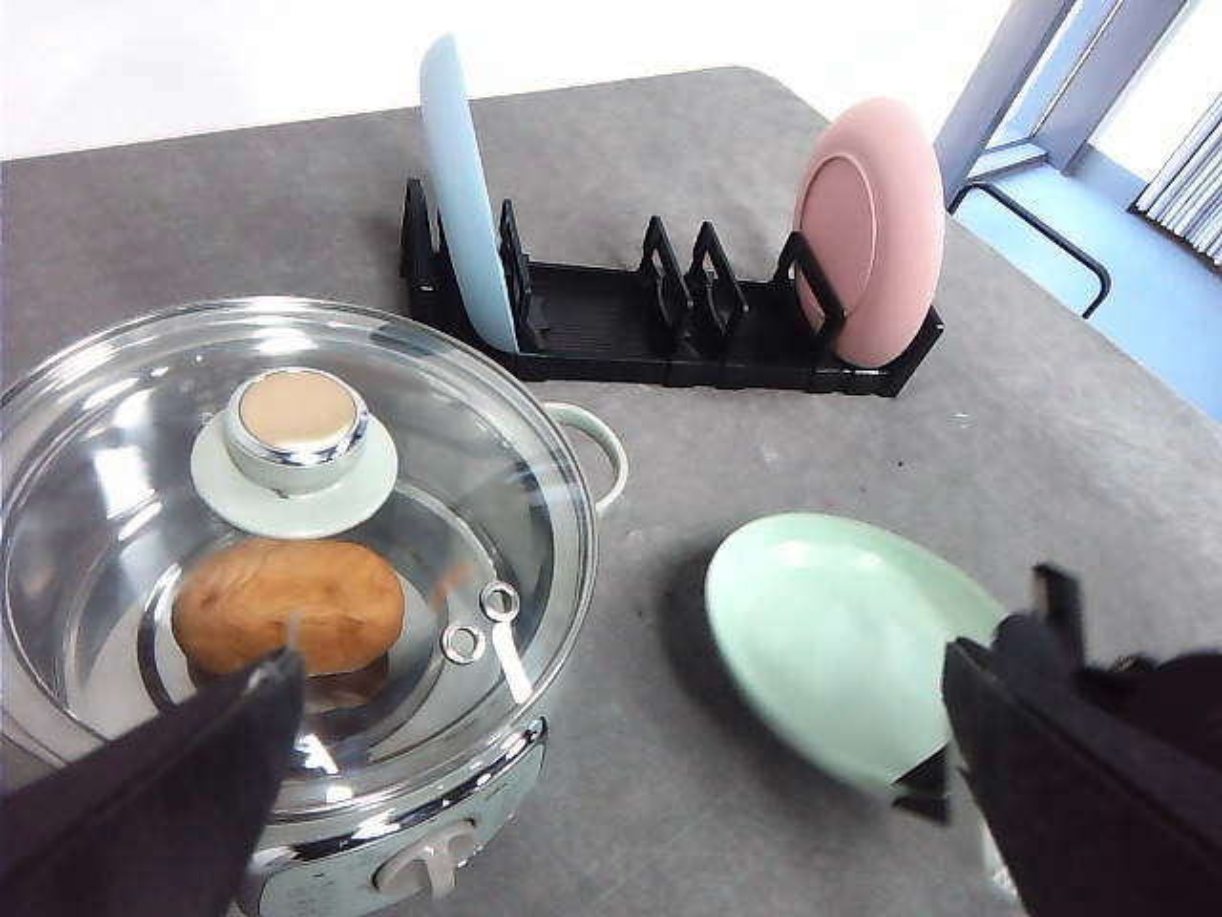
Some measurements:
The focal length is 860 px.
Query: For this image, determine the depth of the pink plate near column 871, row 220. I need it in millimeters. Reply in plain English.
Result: The distance between the lens and the pink plate near column 871, row 220 is 611 mm.
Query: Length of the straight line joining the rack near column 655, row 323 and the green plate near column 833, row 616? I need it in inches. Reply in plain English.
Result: distance from the rack near column 655, row 323 to the green plate near column 833, row 616 is roughly 11.1 in
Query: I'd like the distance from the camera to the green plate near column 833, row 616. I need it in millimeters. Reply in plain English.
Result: The green plate near column 833, row 616 appears at a camera distance of 546 mm.
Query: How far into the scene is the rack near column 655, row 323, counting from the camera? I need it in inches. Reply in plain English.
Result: The rack near column 655, row 323 lies at roughly 27.6 in from the camera.
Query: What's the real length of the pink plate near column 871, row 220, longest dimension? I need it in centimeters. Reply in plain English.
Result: The longest side of the pink plate near column 871, row 220 is approximately 17.5 cm.
